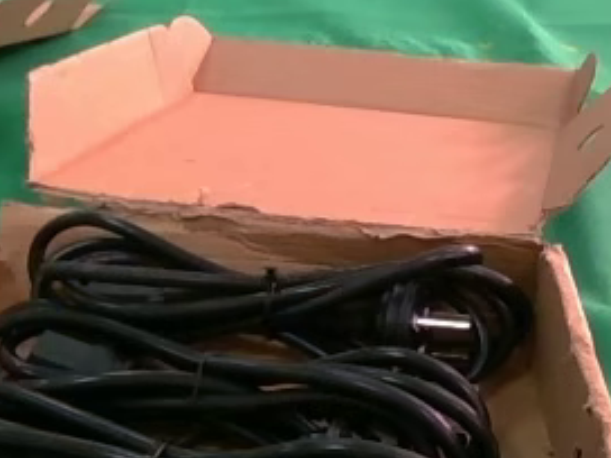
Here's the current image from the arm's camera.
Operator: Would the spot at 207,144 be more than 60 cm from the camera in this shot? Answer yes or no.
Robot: no
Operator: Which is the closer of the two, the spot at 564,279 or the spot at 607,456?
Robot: the spot at 607,456
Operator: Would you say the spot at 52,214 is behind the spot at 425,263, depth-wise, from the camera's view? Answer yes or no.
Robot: yes
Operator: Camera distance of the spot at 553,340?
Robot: 31.0 cm
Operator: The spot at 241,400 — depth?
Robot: 30.0 cm
